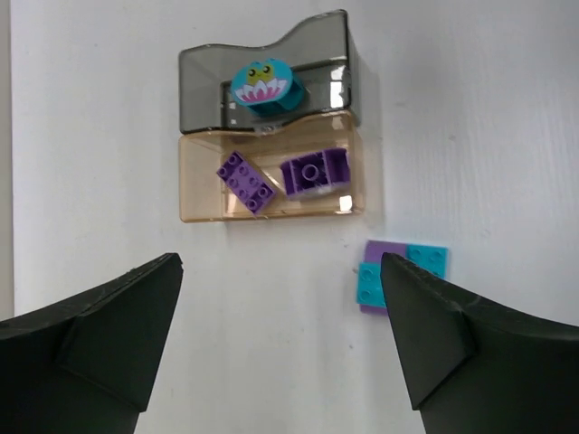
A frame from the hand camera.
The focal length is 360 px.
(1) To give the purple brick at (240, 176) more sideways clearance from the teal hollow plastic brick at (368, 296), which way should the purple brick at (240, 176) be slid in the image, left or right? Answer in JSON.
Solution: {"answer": "left"}
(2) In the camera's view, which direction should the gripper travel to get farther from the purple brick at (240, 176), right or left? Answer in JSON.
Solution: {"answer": "right"}
